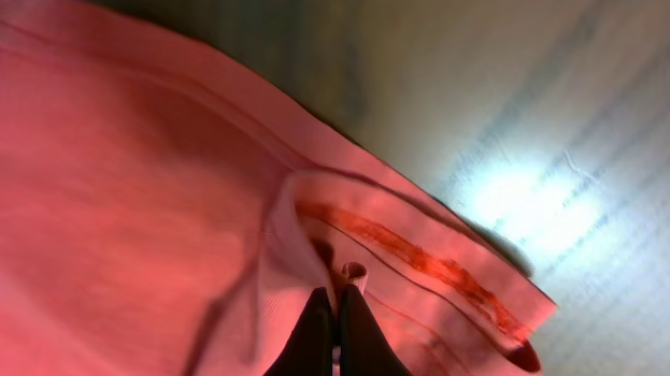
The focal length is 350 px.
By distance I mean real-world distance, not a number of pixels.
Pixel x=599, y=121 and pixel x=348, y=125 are 7.4 centimeters apart.
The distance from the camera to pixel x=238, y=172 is 11.8 centimeters.
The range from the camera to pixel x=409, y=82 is 10.3 centimeters.
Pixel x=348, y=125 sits 10.9 centimeters from the camera.
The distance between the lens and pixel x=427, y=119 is 10.7 centimeters.
